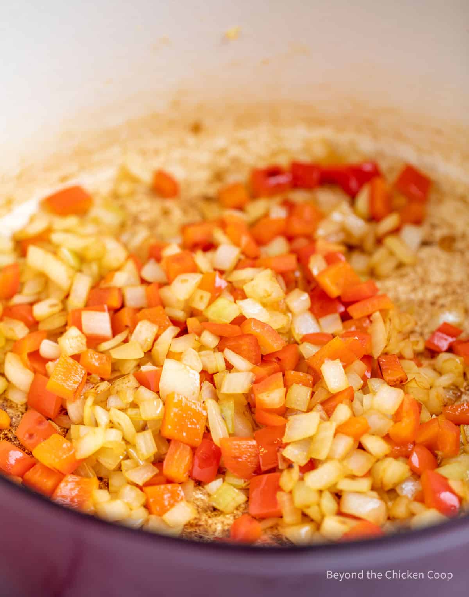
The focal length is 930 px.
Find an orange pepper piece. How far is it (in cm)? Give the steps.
Location: (183, 419)
Edge pixels: (170, 393), (196, 446)
Apparent size = √((196 - 170)² + (446 - 393)²) = 59 px
Physical size ≈ 1.4 cm
Distance = focal length · physical size / apparent size = 930 · 1.4 / 59 = 22.1 cm
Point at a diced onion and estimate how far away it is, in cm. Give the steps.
Location: (215, 421)
Edge pixels: (210, 398), (219, 445)
Apparent size = √((219 - 210)² + (445 - 398)²) = 48 px
Physical size ≈ 1.2 cm
Distance = focal length · physical size / apparent size = 930 · 1.2 / 48 = 23.2 cm
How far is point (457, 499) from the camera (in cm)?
21.1
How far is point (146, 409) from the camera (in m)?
0.23
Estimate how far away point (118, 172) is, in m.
0.31
